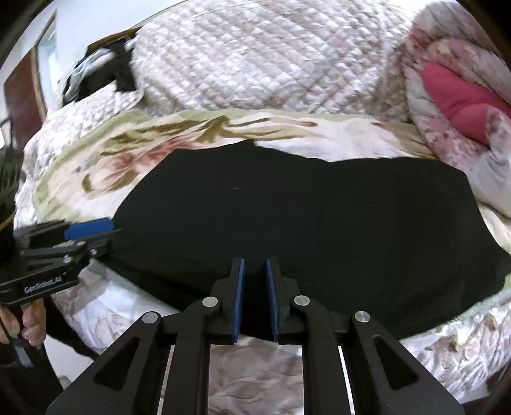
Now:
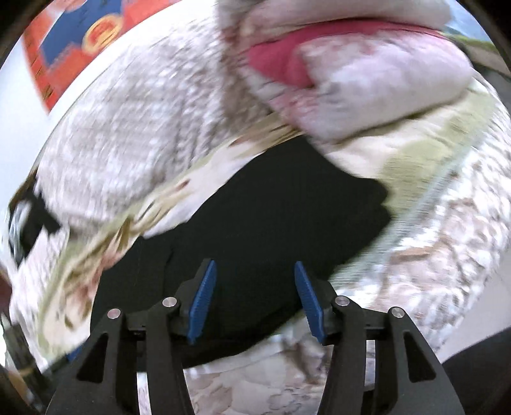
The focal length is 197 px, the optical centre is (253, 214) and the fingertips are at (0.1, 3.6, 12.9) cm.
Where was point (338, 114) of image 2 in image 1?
[491, 181]
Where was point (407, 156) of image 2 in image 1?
out of view
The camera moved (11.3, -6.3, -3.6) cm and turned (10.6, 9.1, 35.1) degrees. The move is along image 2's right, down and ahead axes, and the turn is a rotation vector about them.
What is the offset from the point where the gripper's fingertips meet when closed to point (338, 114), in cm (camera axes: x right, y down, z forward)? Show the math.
Same point in image 1: (491, 181)
Lens distortion: too large to triangulate
Estimated depth ≈ 20.2 cm
Right of the camera ≈ 10.3 cm
Down from the camera ≈ -12.2 cm
From the fingertips = (right, down, depth) − fingertips = (10.3, -12.2, 20.2) − (0.1, 3.6, 12.9) = (10.2, -15.8, 7.3) cm
Between the fingers? no
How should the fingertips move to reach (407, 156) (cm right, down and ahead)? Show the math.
Same point in image 1: out of view, so can't triangulate
Estimated depth ≈ 14.1 cm
Right of the camera ≈ 14.8 cm
Down from the camera ≈ -5.5 cm
From the fingertips = (right, down, depth) − fingertips = (14.8, -5.5, 14.1) − (0.1, 3.6, 12.9) = (14.7, -9.1, 1.2) cm
Between the fingers? no
